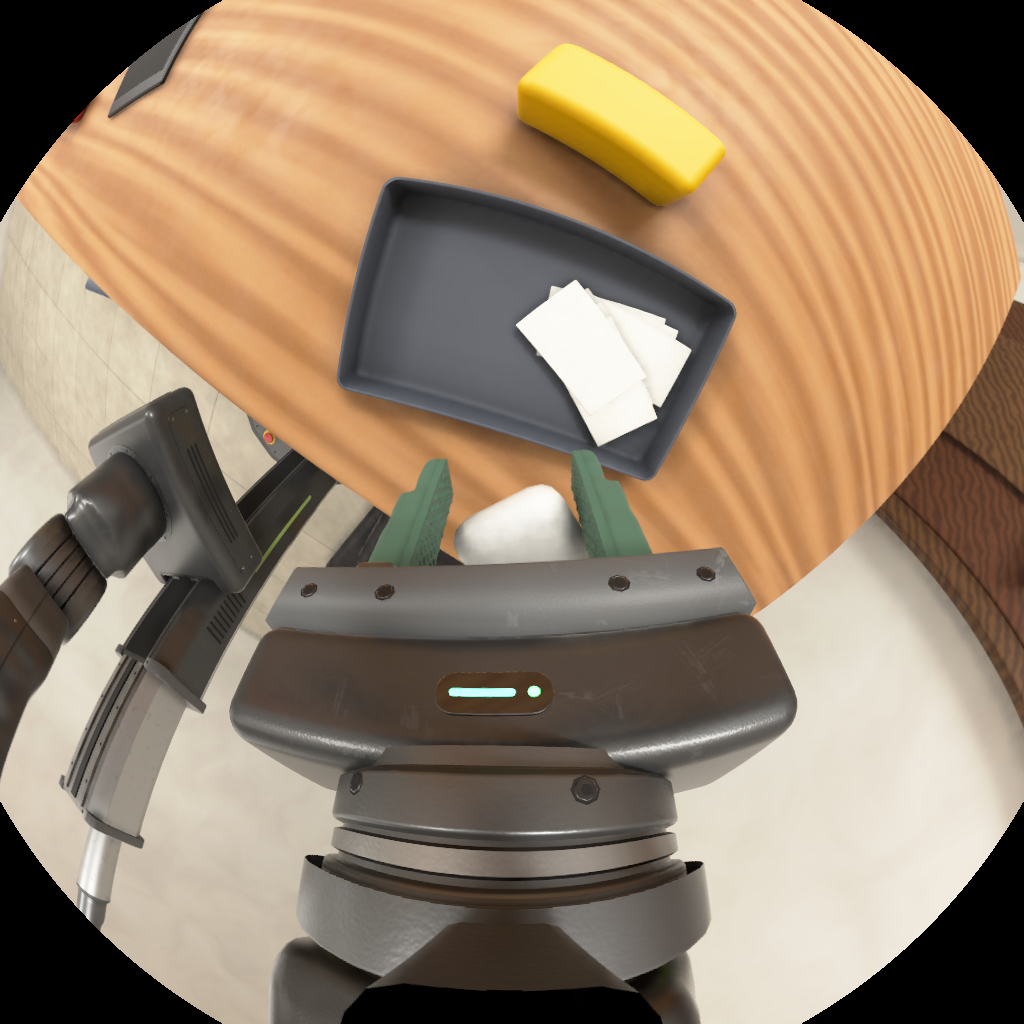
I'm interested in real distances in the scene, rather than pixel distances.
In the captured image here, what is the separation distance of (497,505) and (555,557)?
0.030m

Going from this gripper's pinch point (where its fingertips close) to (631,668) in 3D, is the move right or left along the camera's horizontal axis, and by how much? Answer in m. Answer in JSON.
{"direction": "right", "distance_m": 0.021}

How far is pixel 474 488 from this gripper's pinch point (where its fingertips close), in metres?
0.161

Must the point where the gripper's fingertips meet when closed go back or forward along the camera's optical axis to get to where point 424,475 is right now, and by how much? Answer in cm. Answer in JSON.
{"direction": "back", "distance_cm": 1.8}

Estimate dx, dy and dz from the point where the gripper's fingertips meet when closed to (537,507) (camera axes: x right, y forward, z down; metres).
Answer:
(0.010, -0.036, 0.017)

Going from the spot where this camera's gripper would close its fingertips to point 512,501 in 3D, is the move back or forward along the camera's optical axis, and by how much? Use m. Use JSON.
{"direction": "back", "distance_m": 0.030}

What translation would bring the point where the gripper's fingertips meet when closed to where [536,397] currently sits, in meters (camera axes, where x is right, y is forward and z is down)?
(0.020, 0.106, -0.072)

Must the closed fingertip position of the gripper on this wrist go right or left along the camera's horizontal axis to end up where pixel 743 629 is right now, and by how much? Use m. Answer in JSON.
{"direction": "right", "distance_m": 0.045}

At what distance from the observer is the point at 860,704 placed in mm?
540

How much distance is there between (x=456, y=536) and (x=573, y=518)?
0.047 meters

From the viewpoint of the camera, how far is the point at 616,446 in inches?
11.47

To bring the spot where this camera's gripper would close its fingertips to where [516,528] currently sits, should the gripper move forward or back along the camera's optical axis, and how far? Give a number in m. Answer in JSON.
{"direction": "back", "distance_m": 0.034}

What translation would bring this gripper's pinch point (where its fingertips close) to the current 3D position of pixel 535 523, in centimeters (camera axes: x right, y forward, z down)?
(0.9, -3.6, 2.2)

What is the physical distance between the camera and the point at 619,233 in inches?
7.64

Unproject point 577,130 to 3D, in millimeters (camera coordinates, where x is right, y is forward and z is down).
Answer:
(40, 124, -236)

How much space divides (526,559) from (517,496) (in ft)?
0.081

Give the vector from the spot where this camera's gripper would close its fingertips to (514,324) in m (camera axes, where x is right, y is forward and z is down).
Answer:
(0.002, 0.073, -0.120)

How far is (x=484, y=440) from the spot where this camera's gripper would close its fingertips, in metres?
0.139

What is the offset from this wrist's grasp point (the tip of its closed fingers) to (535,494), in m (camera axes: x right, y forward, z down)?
(0.009, -0.033, 0.012)

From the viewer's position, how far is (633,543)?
0.326ft
